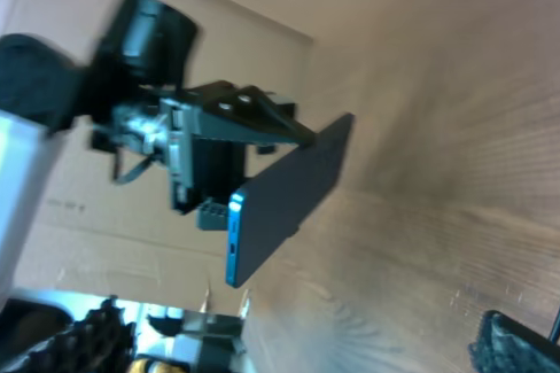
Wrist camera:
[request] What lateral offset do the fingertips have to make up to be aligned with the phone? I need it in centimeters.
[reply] left 2.3 cm
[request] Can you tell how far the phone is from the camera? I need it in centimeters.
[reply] 23.1 cm
